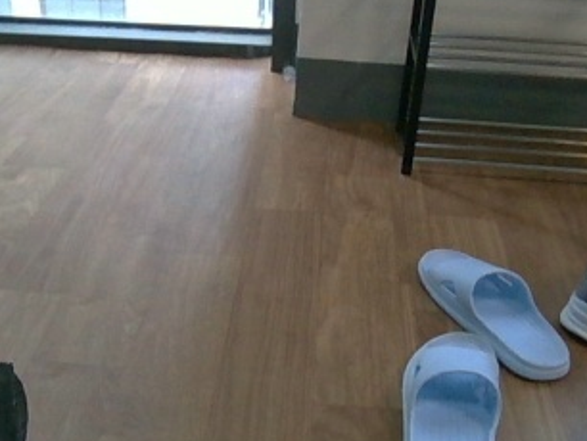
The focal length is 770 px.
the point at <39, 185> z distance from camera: 1.251 meters
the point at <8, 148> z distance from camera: 1.380 meters
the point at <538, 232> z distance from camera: 1.130 meters
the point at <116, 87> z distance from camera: 1.646 meters
